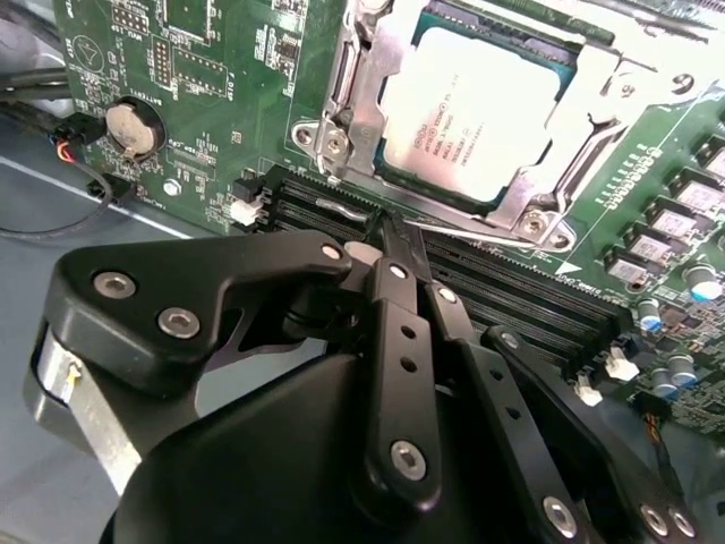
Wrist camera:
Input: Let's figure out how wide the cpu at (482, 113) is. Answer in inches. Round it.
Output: 2 inches
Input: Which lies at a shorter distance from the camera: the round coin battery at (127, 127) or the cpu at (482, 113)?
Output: the cpu
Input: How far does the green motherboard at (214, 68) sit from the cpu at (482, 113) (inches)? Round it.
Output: 4 inches
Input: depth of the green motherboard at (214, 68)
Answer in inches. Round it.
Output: 6 inches
